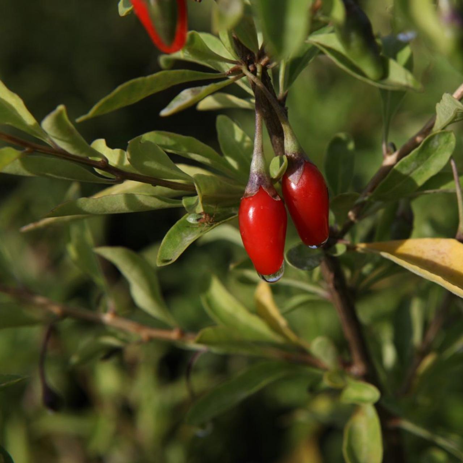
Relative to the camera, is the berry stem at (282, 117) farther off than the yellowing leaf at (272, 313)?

no

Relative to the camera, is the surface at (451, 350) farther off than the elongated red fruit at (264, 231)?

yes

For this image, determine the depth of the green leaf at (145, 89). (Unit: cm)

14.8 centimetres

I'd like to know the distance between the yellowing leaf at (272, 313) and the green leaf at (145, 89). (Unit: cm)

7.6 centimetres

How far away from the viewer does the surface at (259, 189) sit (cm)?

15.0 centimetres

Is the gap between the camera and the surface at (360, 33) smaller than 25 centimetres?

yes

